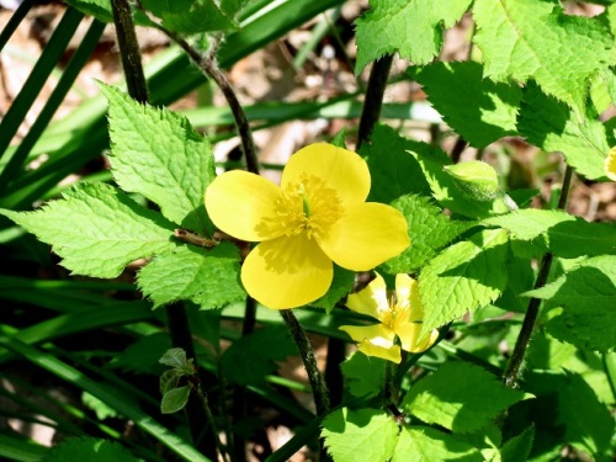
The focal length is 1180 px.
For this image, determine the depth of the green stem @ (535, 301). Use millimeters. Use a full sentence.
The green stem @ (535, 301) appears at a camera distance of 286 millimeters.
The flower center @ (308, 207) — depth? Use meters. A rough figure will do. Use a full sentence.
Seen from the camera, the flower center @ (308, 207) lies at a depth of 0.26 meters.
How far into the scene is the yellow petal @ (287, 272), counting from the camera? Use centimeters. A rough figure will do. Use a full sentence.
The camera is separated from the yellow petal @ (287, 272) by 26 centimeters.
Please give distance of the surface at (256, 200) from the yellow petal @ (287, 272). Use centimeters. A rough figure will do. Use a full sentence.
Between the surface at (256, 200) and the yellow petal @ (287, 272), the distance is 2 centimeters.
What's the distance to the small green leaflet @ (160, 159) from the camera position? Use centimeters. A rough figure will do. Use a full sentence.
The estimated depth of the small green leaflet @ (160, 159) from the camera is 26 centimeters.
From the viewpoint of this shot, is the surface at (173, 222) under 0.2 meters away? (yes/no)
No.
